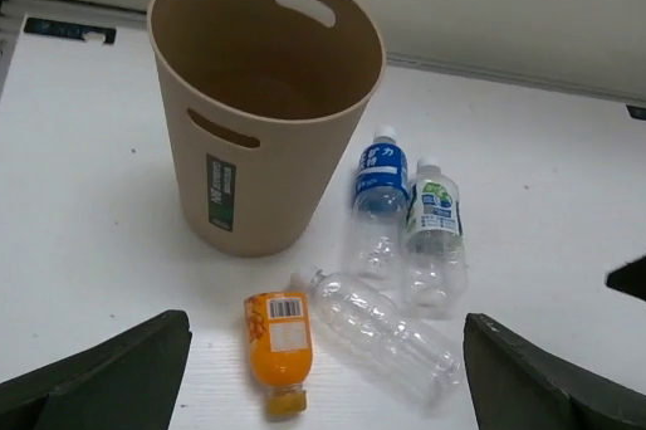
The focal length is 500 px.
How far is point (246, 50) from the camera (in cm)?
50.4
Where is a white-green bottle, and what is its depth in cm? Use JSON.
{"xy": [435, 278], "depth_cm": 62.0}
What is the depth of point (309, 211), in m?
0.54
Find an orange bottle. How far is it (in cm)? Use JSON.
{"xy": [277, 316], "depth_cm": 47.2}
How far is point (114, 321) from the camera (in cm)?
50.2
